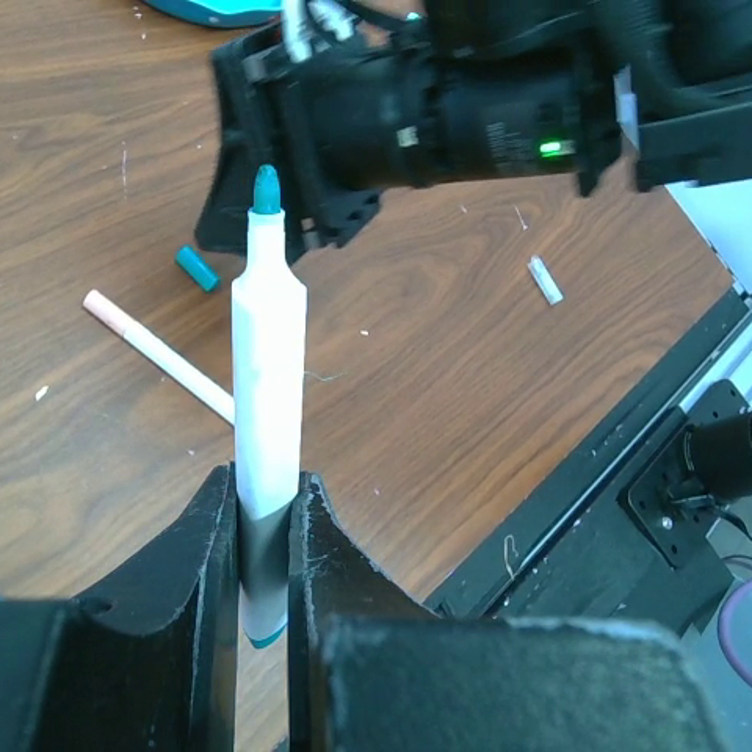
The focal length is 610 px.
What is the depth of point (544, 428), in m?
0.465
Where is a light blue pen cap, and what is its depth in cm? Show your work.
Position in the image: (187, 257)
Endpoints: (179, 249), (215, 286)
Size in pixels = √((215 − 179)² + (286 − 249)²) = 52 px
Actual size ≈ 3.2 cm
Depth = focal length × actual size / size in pixels = 610 × 3.2 / 52 = 37.5 cm
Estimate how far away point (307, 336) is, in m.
0.409
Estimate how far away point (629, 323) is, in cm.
54.6
